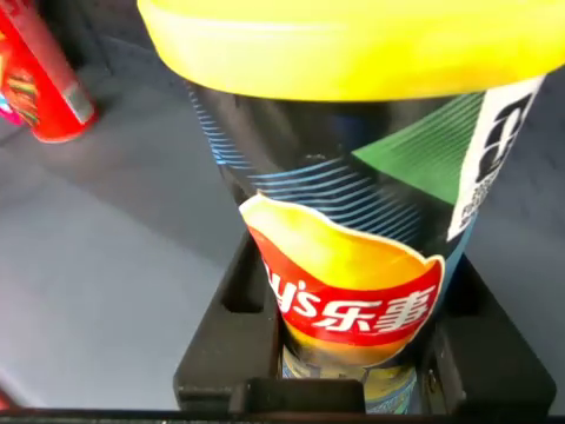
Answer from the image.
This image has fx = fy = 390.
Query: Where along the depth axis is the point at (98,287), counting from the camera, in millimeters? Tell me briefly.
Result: Looks like 297 mm.
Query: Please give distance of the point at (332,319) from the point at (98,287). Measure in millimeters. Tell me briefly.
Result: Somewhere around 268 mm.
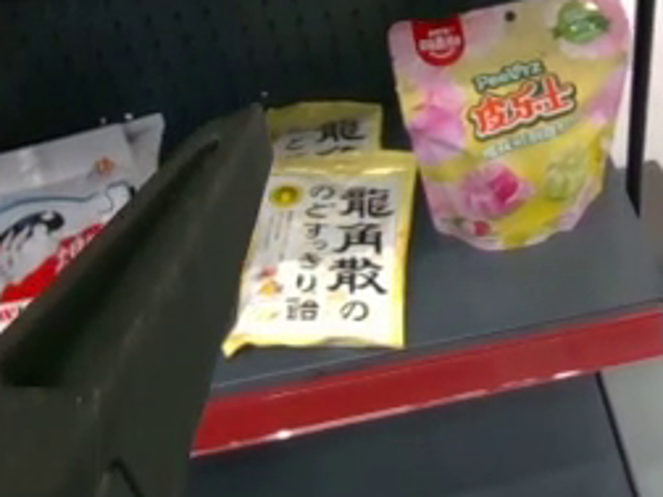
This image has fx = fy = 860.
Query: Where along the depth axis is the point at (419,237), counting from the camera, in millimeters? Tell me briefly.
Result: Looks like 720 mm.
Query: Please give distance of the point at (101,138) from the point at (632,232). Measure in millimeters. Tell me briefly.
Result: Somewhere around 450 mm.
